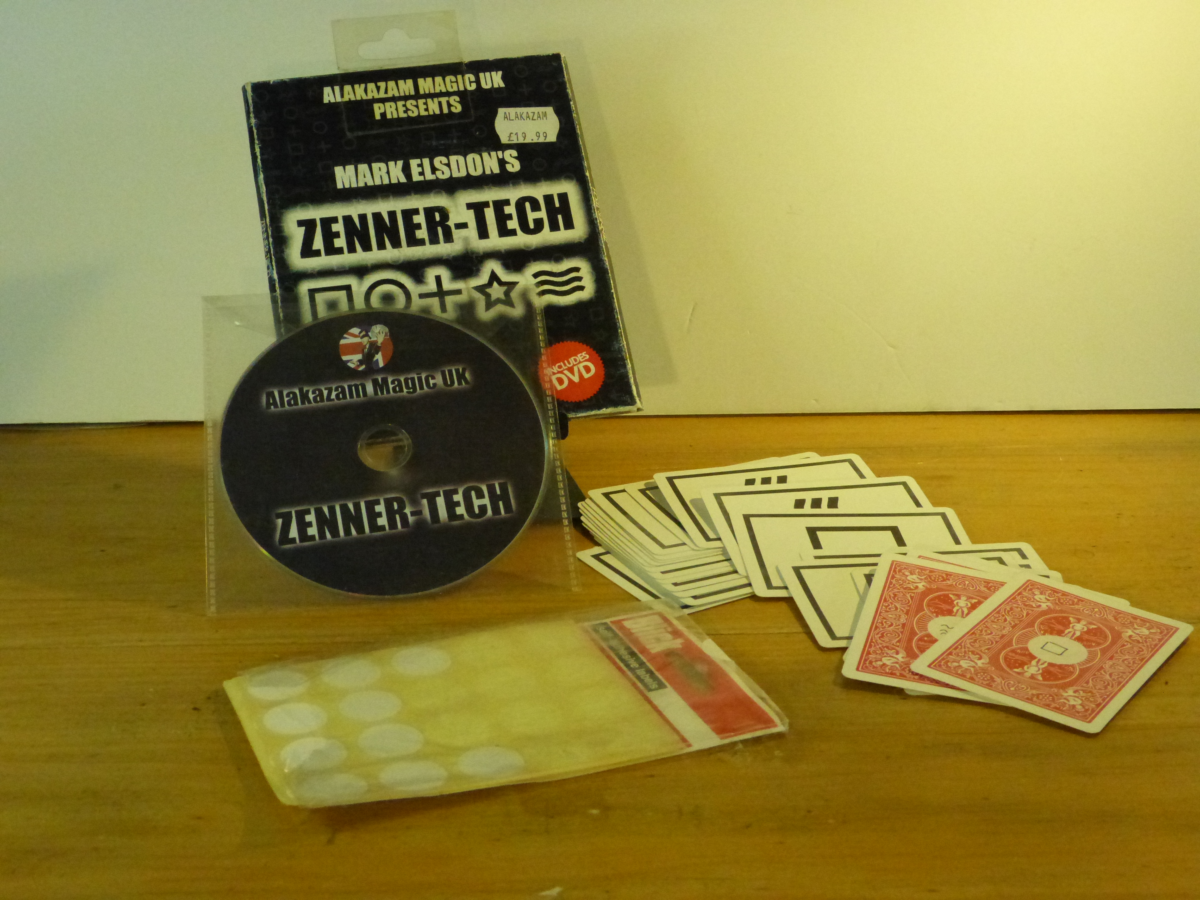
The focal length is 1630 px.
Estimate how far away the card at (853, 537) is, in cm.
60.5
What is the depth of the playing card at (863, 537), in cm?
60.5
